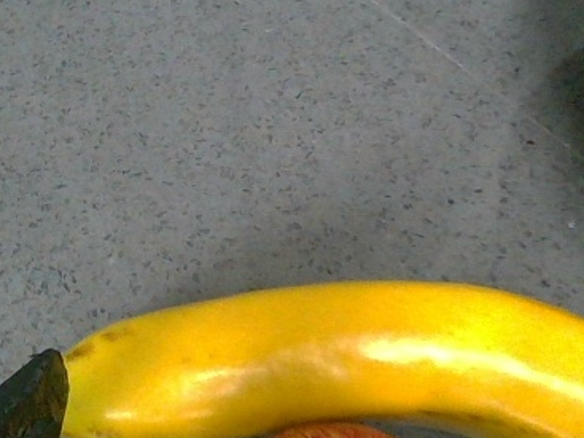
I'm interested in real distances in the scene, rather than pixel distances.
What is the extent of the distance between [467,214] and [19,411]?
0.514 ft

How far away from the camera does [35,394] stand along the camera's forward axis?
3.35 inches

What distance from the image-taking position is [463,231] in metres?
0.202

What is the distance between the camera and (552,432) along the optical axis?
0.446 feet

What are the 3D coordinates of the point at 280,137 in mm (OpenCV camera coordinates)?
(-4, -28, 221)

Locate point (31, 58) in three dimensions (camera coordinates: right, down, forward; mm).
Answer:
(-100, -62, 239)

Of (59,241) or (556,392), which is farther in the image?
(59,241)

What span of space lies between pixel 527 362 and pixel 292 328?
5.2 centimetres

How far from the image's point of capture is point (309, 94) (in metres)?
0.231

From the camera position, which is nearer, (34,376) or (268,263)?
(34,376)

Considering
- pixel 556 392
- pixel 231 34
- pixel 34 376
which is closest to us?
pixel 34 376

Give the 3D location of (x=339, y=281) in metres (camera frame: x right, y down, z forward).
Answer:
(0.014, 0.019, 0.192)

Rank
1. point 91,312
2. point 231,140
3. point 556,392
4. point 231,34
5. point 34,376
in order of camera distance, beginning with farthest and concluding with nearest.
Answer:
point 231,34 > point 231,140 > point 91,312 > point 556,392 > point 34,376

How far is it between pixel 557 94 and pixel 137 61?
0.508ft

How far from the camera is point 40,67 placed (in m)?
0.237

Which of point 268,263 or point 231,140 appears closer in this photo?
point 268,263

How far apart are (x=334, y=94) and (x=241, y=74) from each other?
3.6 cm

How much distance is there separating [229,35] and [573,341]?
0.548 ft

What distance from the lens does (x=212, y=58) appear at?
240 mm

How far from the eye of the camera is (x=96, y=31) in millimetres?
247

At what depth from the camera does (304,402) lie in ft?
0.456

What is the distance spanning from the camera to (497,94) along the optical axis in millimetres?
232

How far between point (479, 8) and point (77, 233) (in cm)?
17.7
